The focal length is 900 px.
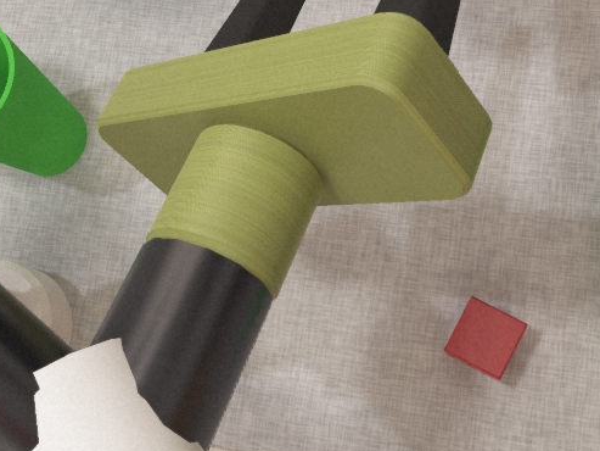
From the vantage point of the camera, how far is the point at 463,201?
0.516 meters

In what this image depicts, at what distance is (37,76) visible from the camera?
49.6 centimetres

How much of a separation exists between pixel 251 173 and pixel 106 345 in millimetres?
68

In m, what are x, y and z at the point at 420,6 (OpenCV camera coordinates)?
(0.038, -0.069, 0.284)

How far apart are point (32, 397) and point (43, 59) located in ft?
1.302

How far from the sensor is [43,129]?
20.07 inches

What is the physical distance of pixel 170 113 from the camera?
30.3cm

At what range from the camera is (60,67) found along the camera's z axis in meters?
0.585

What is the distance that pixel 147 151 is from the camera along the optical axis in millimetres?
334

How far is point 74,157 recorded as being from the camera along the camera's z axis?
564mm

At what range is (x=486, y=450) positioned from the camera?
19.15 inches

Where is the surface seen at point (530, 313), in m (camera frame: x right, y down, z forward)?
(0.127, 0.049, 0.496)

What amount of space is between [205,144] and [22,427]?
0.103 meters

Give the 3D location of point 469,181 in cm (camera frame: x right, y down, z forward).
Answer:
(5.1, -1.3, 27.2)

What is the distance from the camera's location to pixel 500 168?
0.515m

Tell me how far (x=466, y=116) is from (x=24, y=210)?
0.374 metres
